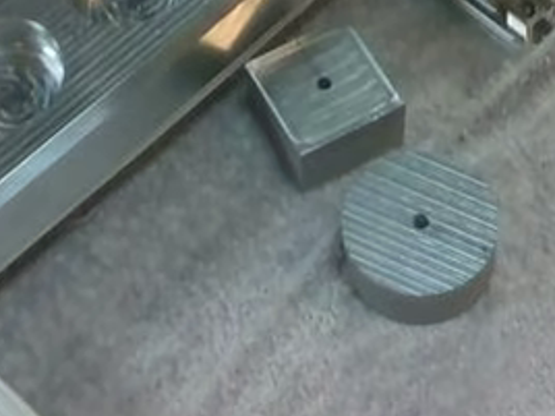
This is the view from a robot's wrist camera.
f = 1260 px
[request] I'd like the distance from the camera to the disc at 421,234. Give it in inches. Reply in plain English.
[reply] The distance from the camera to the disc at 421,234 is 15.3 inches.
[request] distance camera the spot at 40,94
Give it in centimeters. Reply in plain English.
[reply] The camera sees the spot at 40,94 at a depth of 38.9 centimeters.
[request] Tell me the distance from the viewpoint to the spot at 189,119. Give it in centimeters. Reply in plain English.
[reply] The spot at 189,119 is at a depth of 44.4 centimeters.
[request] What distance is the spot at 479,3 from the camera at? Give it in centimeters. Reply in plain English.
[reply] The spot at 479,3 lies at roughly 43.9 centimeters from the camera.
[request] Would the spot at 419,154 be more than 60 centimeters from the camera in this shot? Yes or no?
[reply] No
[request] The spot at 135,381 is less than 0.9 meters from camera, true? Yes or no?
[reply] Yes
